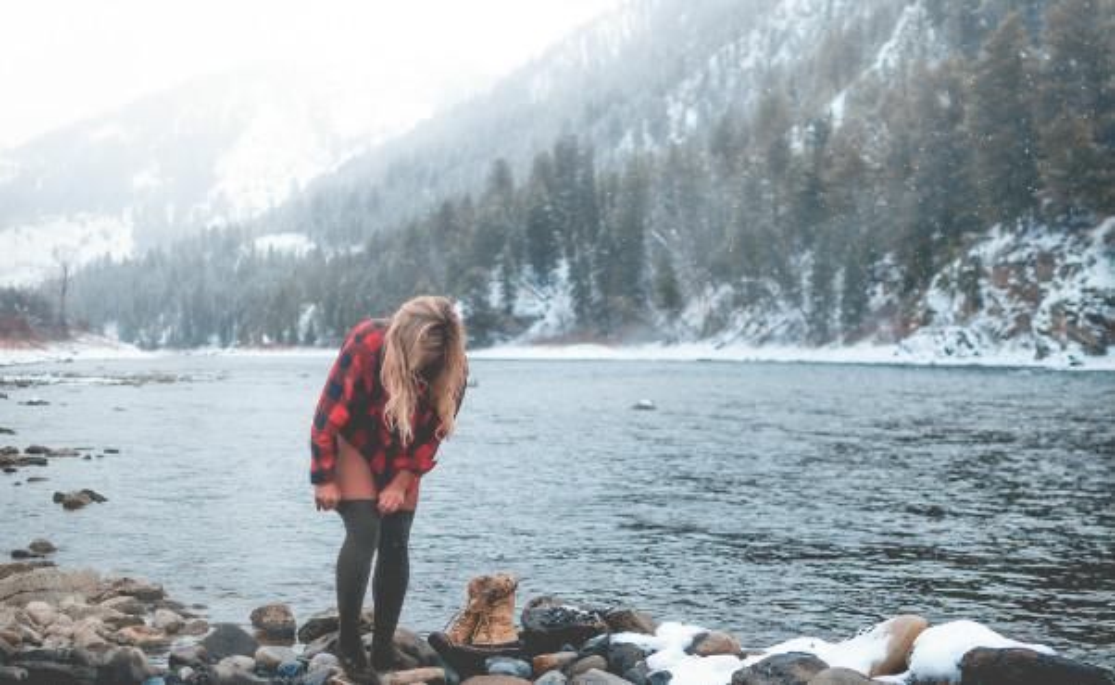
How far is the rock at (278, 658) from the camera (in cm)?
721.1
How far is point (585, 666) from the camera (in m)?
7.445
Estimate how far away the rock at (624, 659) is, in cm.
765.6
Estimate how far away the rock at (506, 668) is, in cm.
741.8
